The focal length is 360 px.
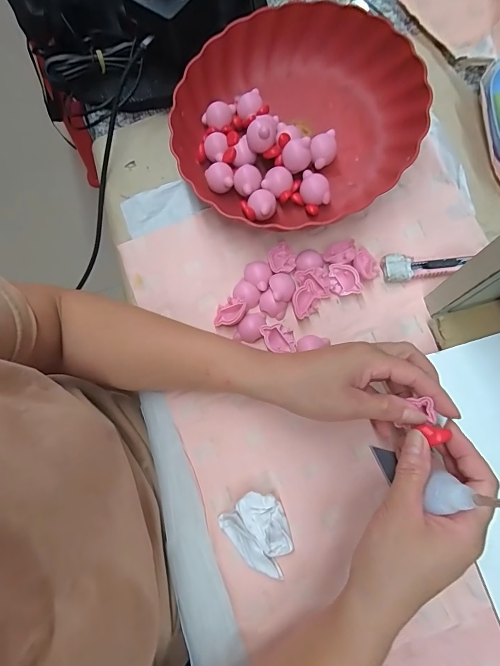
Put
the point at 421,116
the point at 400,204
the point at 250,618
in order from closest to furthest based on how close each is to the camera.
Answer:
the point at 250,618, the point at 421,116, the point at 400,204

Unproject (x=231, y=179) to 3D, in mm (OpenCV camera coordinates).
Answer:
(-19, -156, 369)

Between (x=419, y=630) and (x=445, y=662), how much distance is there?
0.030 metres

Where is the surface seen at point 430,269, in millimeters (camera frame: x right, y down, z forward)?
(176, -61, 354)

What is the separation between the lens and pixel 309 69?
41.8 cm

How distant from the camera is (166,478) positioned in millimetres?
326

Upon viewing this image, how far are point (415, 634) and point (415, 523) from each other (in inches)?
5.15

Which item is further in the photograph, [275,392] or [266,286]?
[266,286]

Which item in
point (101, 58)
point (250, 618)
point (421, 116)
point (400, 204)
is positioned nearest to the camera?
point (250, 618)

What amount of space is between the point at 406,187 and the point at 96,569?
0.435 m

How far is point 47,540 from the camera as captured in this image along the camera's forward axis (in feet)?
0.652

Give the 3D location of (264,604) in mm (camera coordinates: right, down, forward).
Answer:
(12, 225, 288)

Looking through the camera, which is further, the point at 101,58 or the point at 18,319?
the point at 101,58

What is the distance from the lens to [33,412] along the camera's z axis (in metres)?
0.226

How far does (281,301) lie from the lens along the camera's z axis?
349mm

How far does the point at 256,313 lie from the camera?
355 mm

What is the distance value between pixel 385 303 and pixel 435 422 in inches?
5.10

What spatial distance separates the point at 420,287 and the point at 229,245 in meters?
0.197

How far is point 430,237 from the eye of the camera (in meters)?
0.375

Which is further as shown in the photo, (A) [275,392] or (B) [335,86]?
(B) [335,86]

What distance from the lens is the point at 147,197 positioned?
39.3 cm

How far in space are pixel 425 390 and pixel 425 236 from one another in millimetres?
189

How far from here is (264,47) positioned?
1.329 feet
